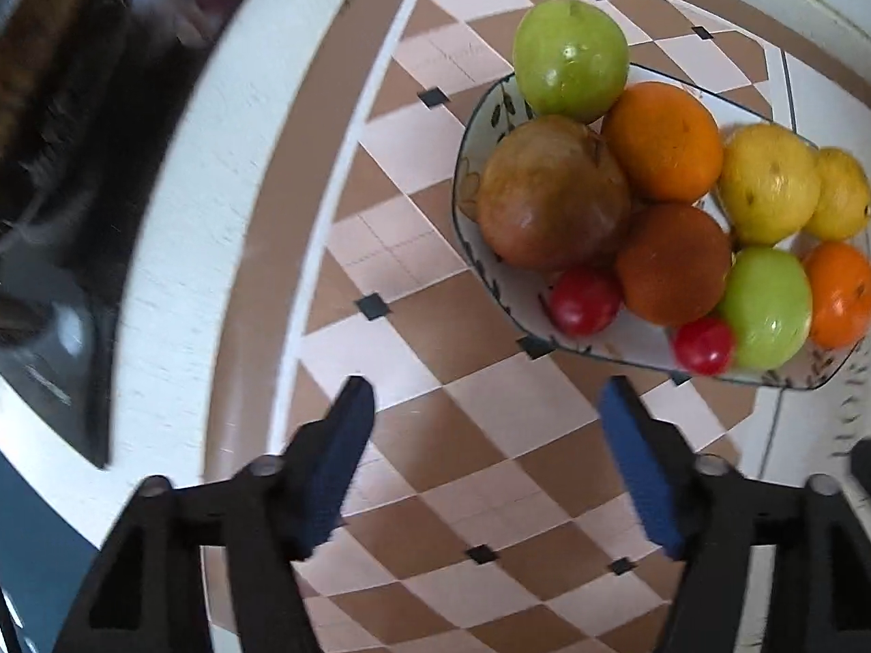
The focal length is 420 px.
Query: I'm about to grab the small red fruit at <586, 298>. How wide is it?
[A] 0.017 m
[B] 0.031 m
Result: [B]
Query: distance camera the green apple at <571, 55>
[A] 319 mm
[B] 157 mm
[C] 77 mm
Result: [B]
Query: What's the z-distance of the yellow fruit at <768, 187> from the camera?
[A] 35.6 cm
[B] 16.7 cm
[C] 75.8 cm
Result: [B]
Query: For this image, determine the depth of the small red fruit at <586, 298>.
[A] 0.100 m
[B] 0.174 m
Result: [B]
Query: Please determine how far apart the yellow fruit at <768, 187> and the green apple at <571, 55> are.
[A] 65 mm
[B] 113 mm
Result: [B]
